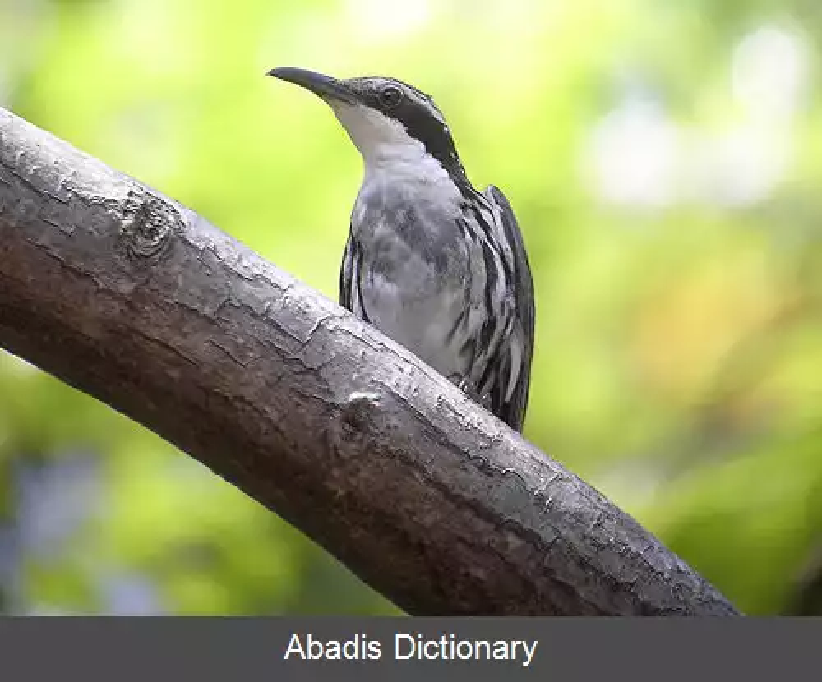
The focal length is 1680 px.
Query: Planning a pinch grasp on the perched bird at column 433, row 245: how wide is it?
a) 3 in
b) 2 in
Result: b) 2 in
